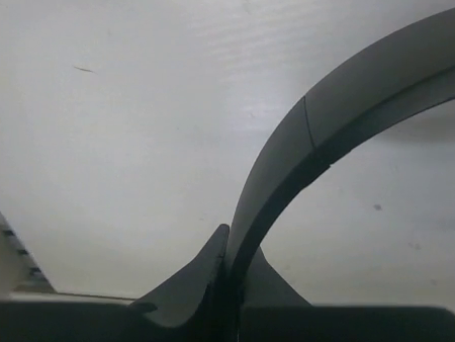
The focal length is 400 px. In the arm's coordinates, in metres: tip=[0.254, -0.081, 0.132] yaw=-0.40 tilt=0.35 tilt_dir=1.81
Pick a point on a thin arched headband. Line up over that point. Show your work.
Thin arched headband: at (354, 101)
Going straight down, the gripper lands at: (286, 102)
Gap right in the image ≈ 0.034 m
Gap up in the image ≈ 0.069 m
Image right, in the arm's axes = (cos(yaw), sin(yaw)) = (cos(-0.40), sin(-0.40)) = (0.921, -0.389)
Image up, in the arm's axes = (-sin(yaw), cos(yaw)) = (0.389, 0.921)
Move = gap right · image right + gap up · image up = 0.034 · (0.921, -0.389) + 0.069 · (0.389, 0.921) = (0.058, 0.050) m
New position = tip + move = (0.254, -0.081) + (0.058, 0.050) = (0.312, -0.031) m
Length of the move = √(0.058² + 0.050²) = 0.077 m
Lined up before the move (within 0.02 m)? 0.077 ≥ 0.02, so no
